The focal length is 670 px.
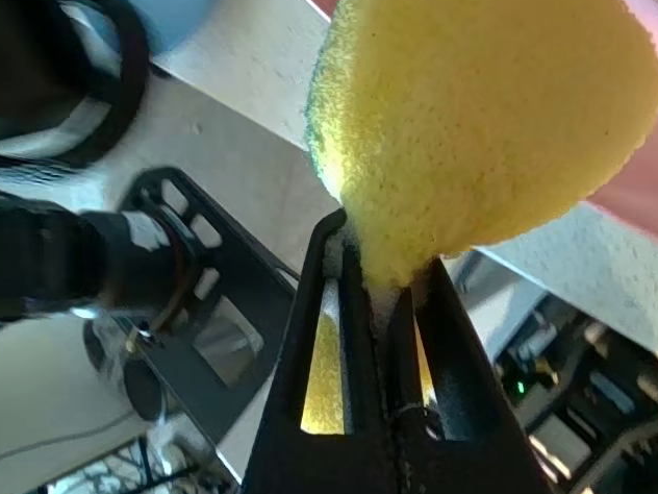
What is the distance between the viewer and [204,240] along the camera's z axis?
0.572m

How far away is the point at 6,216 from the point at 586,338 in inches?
34.05

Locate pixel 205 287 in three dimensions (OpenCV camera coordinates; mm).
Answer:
(-105, 34, 566)

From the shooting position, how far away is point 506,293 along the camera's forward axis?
1.084 m

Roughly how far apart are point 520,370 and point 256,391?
2.285 feet

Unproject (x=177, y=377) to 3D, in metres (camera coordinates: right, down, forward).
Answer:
(-0.131, 0.113, 0.574)

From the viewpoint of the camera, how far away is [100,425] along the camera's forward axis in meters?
1.816

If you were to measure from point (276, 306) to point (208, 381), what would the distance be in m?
0.092

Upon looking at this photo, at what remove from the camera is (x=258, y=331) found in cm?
53.5

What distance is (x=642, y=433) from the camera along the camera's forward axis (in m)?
0.976

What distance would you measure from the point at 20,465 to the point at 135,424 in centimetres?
36.1

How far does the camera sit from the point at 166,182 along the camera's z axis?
593mm

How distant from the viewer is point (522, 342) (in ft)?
3.586

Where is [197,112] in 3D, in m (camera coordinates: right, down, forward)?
(-0.378, -0.385, 1.916)

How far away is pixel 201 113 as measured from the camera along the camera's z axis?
1.903 m

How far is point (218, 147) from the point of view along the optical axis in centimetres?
189.1
